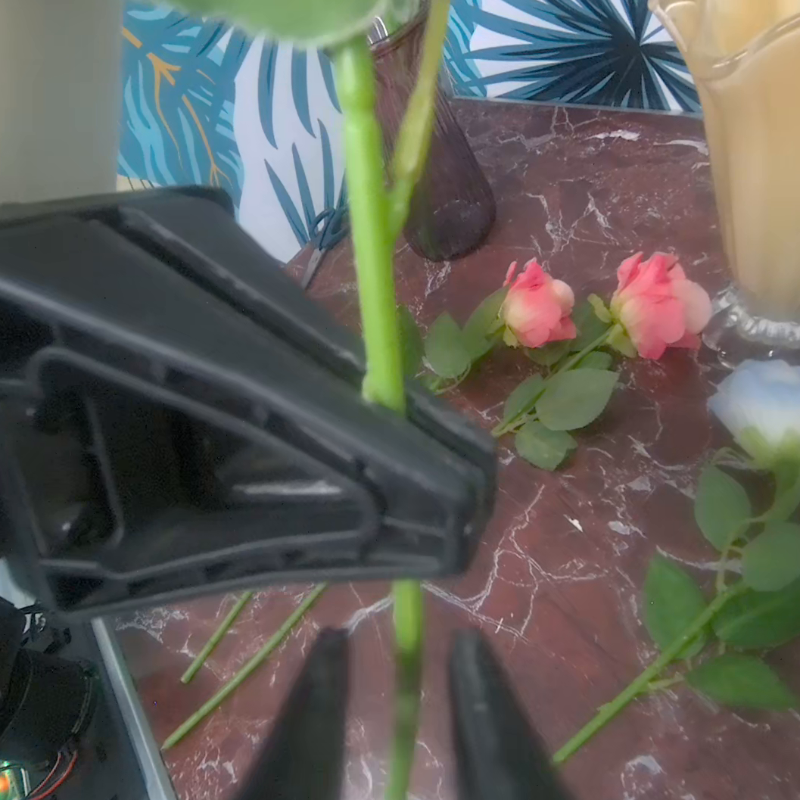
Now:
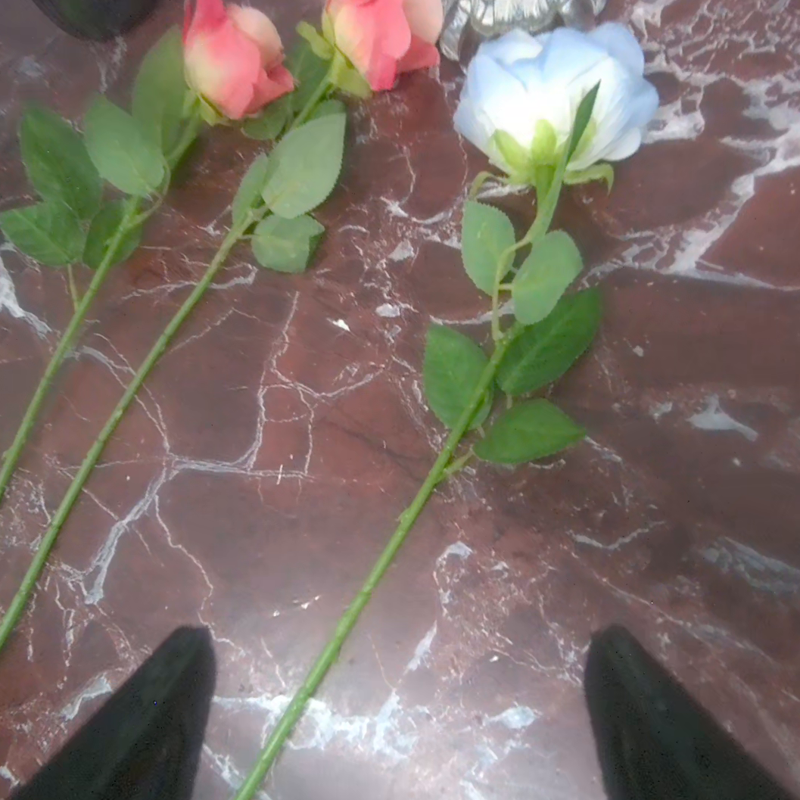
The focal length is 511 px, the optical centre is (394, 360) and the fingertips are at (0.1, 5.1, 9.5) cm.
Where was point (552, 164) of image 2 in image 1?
[796, 464]
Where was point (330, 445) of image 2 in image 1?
[547, 619]
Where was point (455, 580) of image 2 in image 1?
[641, 790]
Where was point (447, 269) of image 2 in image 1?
[679, 513]
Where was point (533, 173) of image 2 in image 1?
[776, 465]
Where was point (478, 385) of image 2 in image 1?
[694, 622]
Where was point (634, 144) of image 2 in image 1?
out of view
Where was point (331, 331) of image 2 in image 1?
[566, 526]
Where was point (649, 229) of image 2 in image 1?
out of view
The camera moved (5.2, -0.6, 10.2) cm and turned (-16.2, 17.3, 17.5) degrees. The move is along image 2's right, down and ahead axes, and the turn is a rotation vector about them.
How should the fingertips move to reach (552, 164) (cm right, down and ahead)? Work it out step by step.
Match in image 1: (796, 464)
Lens distortion: small, but non-square pixels can throw off triangulation
Depth by eye ≈ 23.1 cm
Right of the camera ≈ 7.2 cm
Down from the camera ≈ -8.3 cm
Offset = (right, down, depth) − fingertips = (7.2, -8.3, 23.1) − (0.1, 5.1, 9.5) = (7.1, -13.4, 13.6) cm
Between the fingers? no
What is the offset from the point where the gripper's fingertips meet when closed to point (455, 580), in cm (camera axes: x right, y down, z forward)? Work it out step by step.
Match in image 1: (641, 790)
Lens distortion: small, but non-square pixels can throw off triangulation
Depth by eye ≈ 23.0 cm
Right of the camera ≈ 2.7 cm
Down from the camera ≈ 9.2 cm
Offset = (right, down, depth) − fingertips = (2.7, 9.2, 23.0) − (0.1, 5.1, 9.5) = (2.6, 4.1, 13.5) cm
Between the fingers? no
